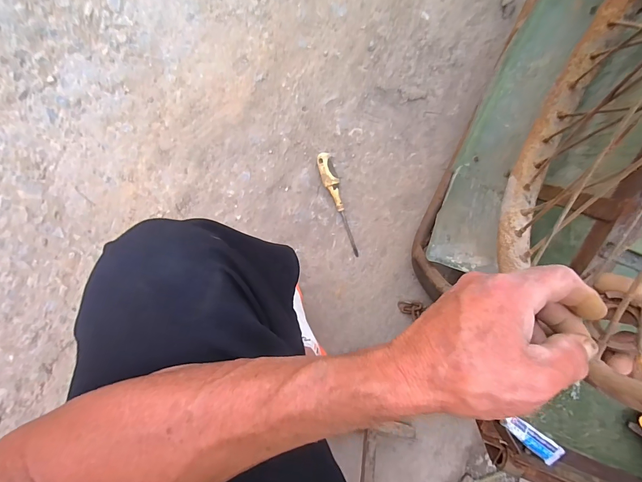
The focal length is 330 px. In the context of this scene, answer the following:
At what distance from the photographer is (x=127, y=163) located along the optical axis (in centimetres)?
68.8

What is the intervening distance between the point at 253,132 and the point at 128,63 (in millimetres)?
280

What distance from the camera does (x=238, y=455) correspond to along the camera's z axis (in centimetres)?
20.1

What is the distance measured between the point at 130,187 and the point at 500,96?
71.2 centimetres

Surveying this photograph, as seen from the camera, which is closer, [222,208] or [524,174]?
[524,174]

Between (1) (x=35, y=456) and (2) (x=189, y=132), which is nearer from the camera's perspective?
(1) (x=35, y=456)

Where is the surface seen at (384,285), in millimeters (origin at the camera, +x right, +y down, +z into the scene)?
(135, 93, 677)

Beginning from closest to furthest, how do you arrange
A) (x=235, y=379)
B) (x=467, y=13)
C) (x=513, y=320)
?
(x=513, y=320) < (x=235, y=379) < (x=467, y=13)

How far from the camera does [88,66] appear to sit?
0.682 m

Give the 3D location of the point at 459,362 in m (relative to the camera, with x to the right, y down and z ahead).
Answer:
(0.078, 0.067, 0.178)

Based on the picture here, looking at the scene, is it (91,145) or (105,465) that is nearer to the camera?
(105,465)

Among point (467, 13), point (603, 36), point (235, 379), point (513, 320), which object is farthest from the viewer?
point (467, 13)

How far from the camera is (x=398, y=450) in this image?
0.714m

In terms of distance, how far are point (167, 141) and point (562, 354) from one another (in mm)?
718

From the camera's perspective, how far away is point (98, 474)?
0.626 feet

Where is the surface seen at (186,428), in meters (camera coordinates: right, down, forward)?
(-0.076, 0.107, 0.196)

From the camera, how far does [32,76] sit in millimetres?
698

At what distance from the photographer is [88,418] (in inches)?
7.92

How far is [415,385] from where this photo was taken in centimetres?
18.5

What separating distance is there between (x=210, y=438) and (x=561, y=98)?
0.546 meters

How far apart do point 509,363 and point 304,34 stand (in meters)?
0.707

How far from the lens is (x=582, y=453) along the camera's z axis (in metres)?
0.403

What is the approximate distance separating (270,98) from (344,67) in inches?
6.47
